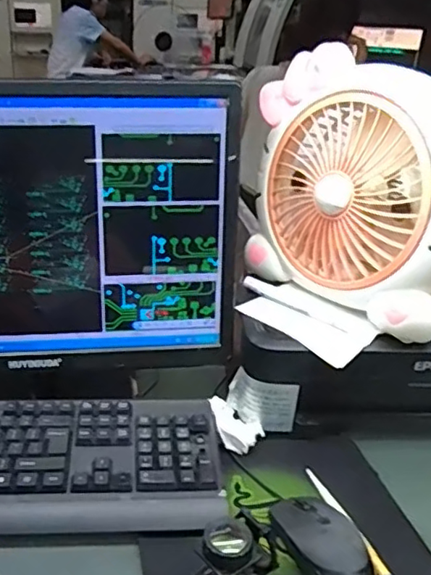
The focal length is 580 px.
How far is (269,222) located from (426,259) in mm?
197

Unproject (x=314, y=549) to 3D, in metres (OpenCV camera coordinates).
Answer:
(0.080, 0.217, 0.472)

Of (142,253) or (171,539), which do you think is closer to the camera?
(171,539)

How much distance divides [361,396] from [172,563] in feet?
0.89

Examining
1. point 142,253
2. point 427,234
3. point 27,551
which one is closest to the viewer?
point 27,551

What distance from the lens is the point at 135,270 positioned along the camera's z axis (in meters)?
0.62

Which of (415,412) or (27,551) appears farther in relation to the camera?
(415,412)

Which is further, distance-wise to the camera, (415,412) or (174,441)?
(415,412)

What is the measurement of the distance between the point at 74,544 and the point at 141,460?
0.10 metres

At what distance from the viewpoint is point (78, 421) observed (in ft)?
1.91

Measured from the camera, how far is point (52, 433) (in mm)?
564

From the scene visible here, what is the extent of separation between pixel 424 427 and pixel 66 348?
1.340ft

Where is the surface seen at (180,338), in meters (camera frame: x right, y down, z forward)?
(-0.041, 0.059, 0.649)

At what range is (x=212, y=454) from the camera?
57.5 centimetres

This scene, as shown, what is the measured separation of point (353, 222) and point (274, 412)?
0.22 metres

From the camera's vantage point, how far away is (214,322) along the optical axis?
648 mm

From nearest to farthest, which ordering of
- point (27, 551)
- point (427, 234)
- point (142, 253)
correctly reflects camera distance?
point (27, 551)
point (427, 234)
point (142, 253)

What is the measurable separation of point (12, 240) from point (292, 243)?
0.31 meters

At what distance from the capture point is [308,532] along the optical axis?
486mm

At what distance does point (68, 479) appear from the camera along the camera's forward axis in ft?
1.69

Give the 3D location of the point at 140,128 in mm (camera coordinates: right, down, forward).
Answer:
(-77, -158, 584)

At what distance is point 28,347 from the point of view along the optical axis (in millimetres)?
612

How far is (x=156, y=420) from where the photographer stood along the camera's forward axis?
594 mm
